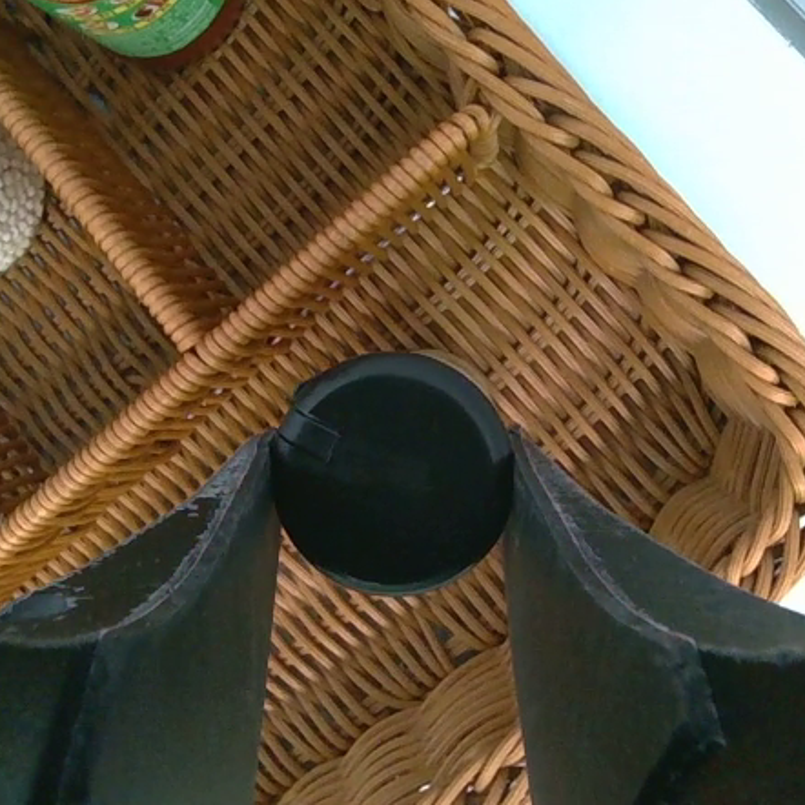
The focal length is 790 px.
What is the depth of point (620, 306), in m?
0.22
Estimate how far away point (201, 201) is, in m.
0.24
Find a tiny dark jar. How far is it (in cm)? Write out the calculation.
Pixel: (394, 461)
Opposite edges: (391, 354), (391, 594)
Size in pixels = 594 - 354 = 240 px
Physical size: about 4.0 cm
Depth = focal length * physical size / size in pixels = 790 * 4.0 / 240 = 13.2 cm
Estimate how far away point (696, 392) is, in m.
0.22
